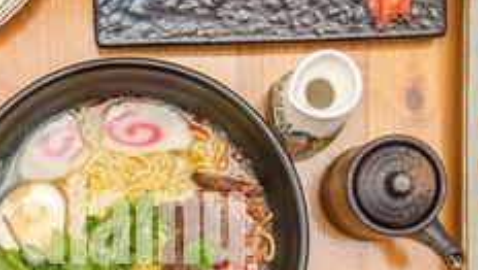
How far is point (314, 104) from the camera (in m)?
0.566
